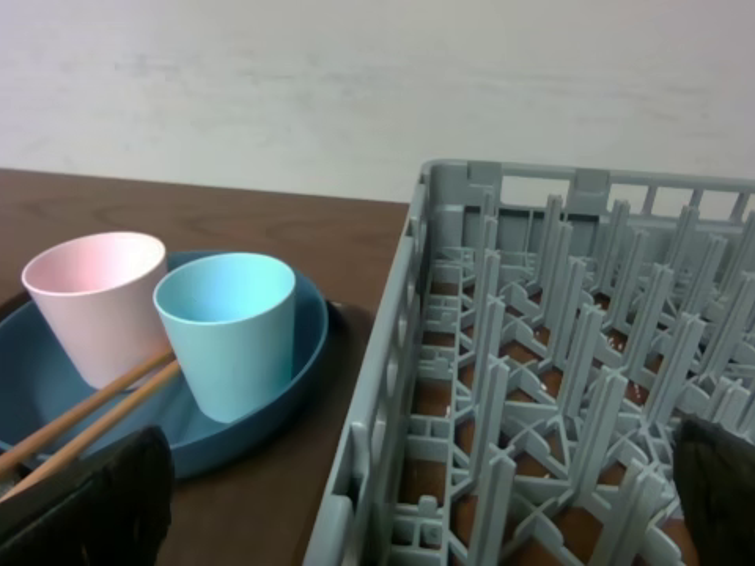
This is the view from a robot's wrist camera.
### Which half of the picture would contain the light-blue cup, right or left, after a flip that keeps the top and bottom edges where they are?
right

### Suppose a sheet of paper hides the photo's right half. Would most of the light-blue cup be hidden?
no

